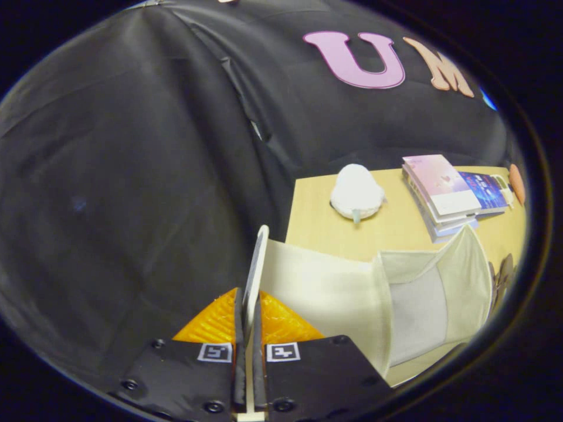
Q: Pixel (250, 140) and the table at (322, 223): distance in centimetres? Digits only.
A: 37.8
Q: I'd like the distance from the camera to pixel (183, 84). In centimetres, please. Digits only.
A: 33.0
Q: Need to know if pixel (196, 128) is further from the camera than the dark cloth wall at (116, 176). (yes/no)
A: yes
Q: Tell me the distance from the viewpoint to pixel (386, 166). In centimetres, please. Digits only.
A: 73.7
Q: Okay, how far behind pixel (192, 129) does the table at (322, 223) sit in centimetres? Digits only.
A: 17.5
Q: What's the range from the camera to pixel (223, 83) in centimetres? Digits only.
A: 44.7
